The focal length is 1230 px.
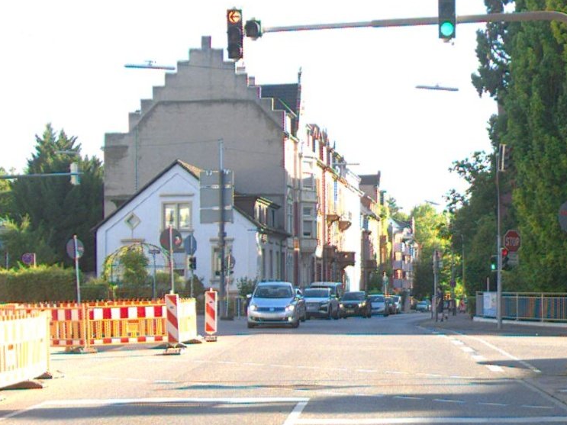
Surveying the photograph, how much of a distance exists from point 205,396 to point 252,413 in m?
2.46

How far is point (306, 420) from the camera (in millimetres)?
14423

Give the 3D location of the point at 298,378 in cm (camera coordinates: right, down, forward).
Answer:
(26, 269, 2103)

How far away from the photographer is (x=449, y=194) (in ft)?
259

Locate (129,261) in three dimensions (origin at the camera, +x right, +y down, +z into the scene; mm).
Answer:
(-9127, 2820, 75982)

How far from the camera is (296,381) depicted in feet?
66.1

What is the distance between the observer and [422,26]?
19.5 m

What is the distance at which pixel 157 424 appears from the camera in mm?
14397

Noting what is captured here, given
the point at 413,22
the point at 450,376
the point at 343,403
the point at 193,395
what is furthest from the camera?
the point at 450,376

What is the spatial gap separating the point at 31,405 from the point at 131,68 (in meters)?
25.3

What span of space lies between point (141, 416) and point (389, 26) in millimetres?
7828

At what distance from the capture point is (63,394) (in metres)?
18.7

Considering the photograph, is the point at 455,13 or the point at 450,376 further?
the point at 450,376

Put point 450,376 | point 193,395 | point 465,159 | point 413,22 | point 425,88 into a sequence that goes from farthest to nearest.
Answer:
point 465,159 → point 425,88 → point 450,376 → point 413,22 → point 193,395

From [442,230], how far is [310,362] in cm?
5124

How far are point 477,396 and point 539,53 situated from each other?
1237 inches

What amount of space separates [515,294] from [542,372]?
32.2 m

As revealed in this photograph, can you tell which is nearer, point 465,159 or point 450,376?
point 450,376

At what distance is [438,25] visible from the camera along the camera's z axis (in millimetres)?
19017

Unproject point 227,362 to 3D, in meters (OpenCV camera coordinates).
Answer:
(-1.12, 2.91, 25.33)

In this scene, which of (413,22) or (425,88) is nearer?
(413,22)

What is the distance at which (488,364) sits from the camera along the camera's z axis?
79.8 ft

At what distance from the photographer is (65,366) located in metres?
25.8
